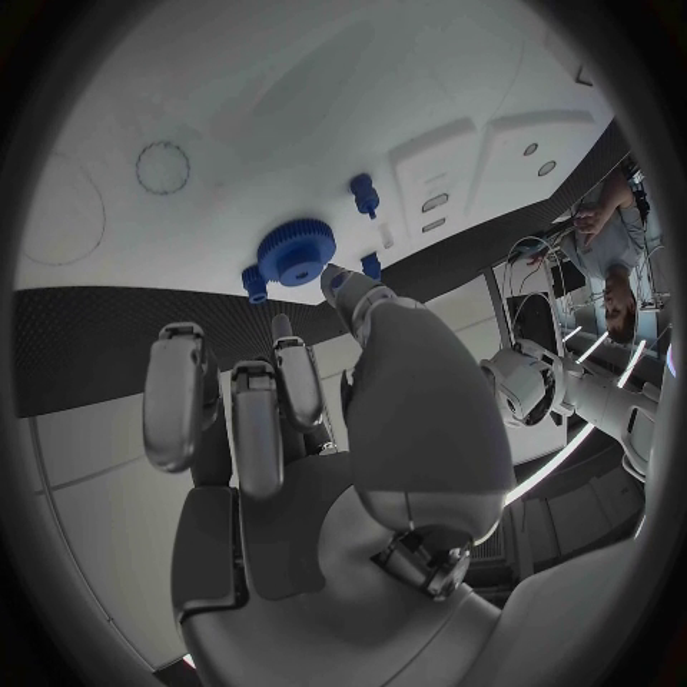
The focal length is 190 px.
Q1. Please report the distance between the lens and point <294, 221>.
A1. That's 11.8 cm.

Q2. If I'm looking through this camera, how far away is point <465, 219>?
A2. Depth: 17.5 cm.

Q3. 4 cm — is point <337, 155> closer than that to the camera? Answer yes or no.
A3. no

